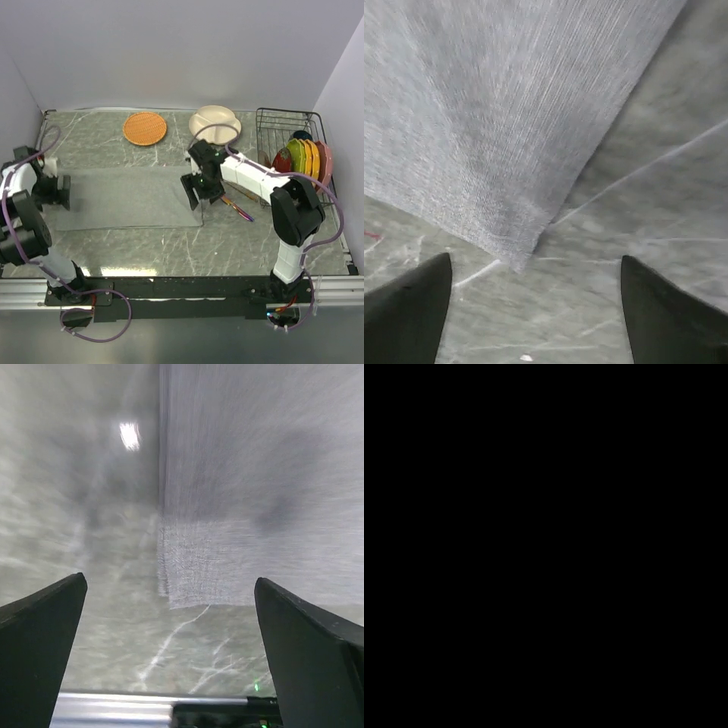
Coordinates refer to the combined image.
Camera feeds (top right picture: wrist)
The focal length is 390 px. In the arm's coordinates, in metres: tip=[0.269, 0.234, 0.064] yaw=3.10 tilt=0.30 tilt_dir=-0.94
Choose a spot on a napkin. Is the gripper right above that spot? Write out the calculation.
Napkin: at (451, 100)
Spot straight below the gripper: (555, 200)
Error right in the picture ≈ -0.043 m
Error up in the picture ≈ 0.046 m
Picture right, in the arm's axes = (cos(yaw), sin(yaw)) = (cos(3.10), sin(3.10)) = (-0.999, 0.042)
Picture up, in the arm's axes = (-sin(yaw), cos(yaw)) = (-0.042, -0.999)
Move = error right × picture right + error up × picture up = -0.043 × (-0.999, 0.042) + 0.046 × (-0.042, -0.999) = (0.041, -0.048) m
Target = tip + move = (0.269, 0.234) + (0.041, -0.048) = (0.310, 0.186) m
Length of the move = √(0.041² + (-0.048)²) = 0.063 m
Lined up (within 0.02 m)? 0.063 ≥ 0.02, so no
